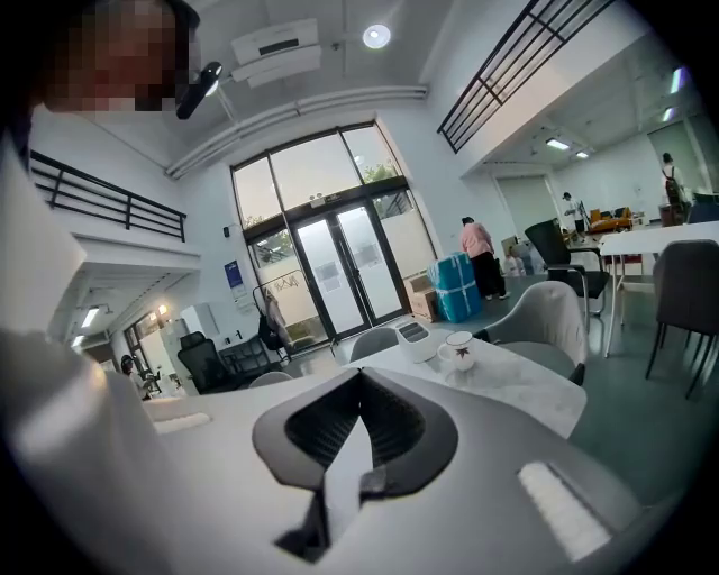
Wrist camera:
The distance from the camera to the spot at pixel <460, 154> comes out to 2.56 m.
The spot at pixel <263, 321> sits 2.48 m from the camera.
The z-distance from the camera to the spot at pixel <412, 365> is 0.49 m.
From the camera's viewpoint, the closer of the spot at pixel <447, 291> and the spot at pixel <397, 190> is the spot at pixel <447, 291>.
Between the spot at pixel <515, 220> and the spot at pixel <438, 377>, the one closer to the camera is the spot at pixel <438, 377>.
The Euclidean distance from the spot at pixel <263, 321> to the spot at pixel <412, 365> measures 2.68 m.
